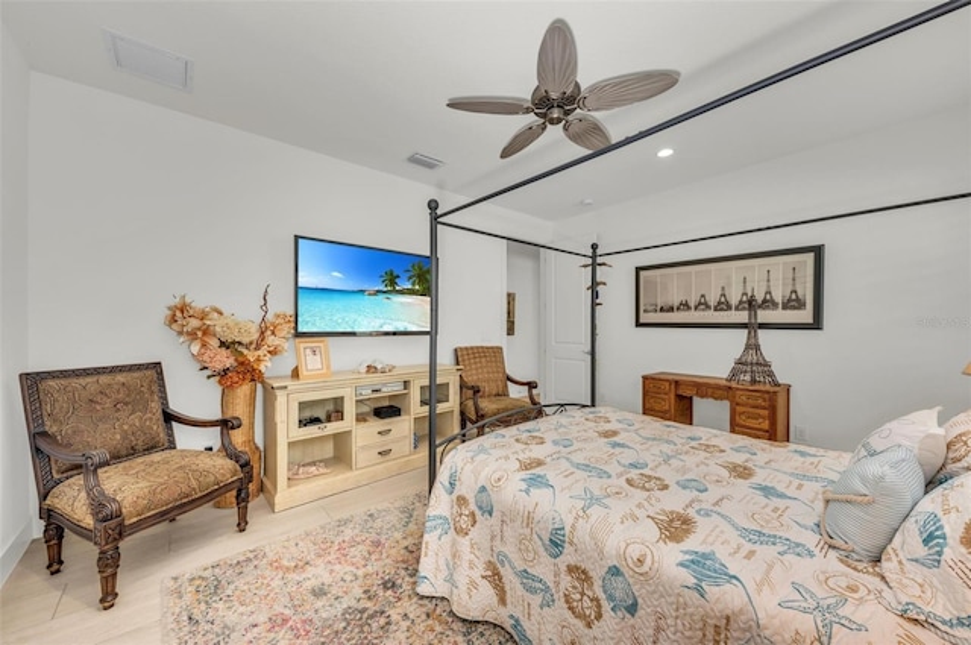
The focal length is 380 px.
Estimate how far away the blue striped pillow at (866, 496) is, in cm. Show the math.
Opposite edges: (907, 446), (836, 549)
Actual size ≈ 33.1 cm
Size in the image = √((907 - 836)² + (549 - 446)²) = 125 px
Distance from the camera = focal length × actual size / size in the image = 380 × 33.1 / 125 = 100.6 cm
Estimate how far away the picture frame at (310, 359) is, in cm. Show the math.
Opposite edges: (312, 338), (312, 379)
Actual size ≈ 32.0 cm
Size in the image = 379 - 338 = 41 px
Distance from the camera = focal length × actual size / size in the image = 380 × 32.0 / 41 = 296.6 cm
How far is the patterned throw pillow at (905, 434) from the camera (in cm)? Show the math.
Opposite edges: (853, 453), (946, 453)
Actual size ≈ 28.7 cm
Size in the image = 946 - 853 = 93 px
Distance from the camera = focal length × actual size / size in the image = 380 × 28.7 / 93 = 117.3 cm
